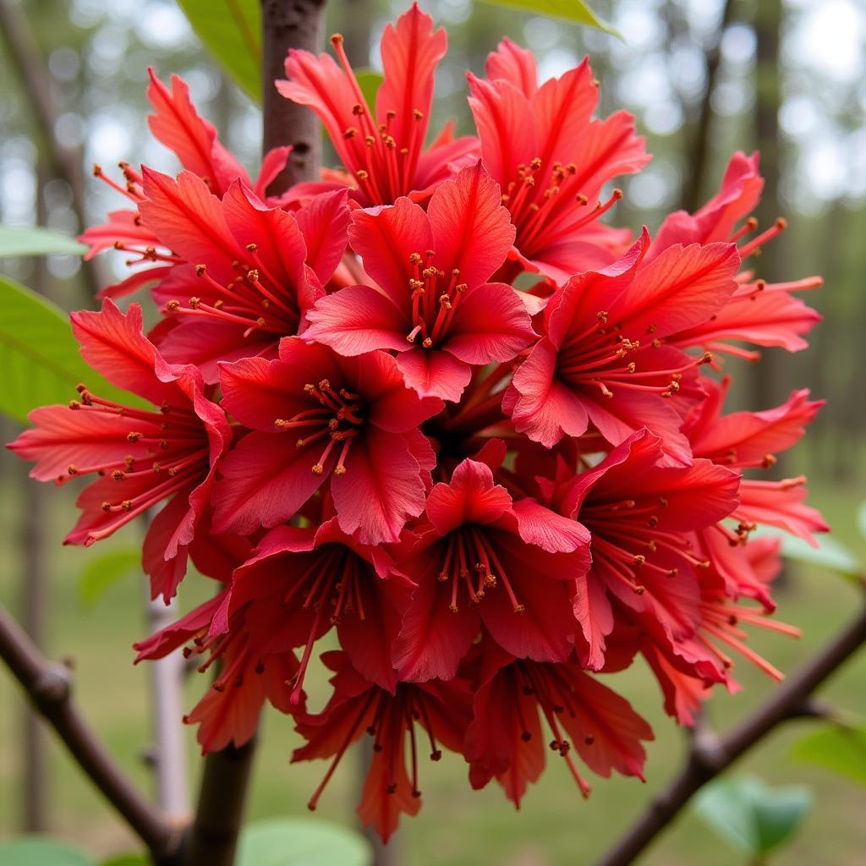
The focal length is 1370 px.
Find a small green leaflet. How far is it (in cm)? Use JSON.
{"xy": [753, 813], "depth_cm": 52.1}
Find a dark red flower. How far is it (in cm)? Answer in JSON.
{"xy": [134, 445], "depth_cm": 30.7}
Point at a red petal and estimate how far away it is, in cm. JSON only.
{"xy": [470, 225], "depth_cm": 28.6}
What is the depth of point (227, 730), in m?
0.305
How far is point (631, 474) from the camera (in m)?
0.296
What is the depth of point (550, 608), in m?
0.287
